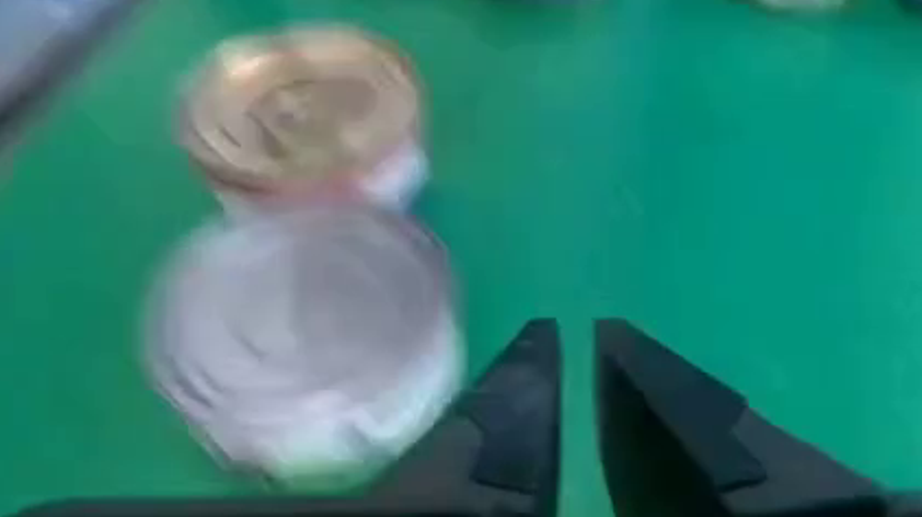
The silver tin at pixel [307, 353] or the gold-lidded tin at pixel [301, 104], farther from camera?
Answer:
The gold-lidded tin.
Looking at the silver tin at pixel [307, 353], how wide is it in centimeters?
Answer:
8.5 cm.
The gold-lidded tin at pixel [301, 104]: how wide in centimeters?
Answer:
8.5 cm.
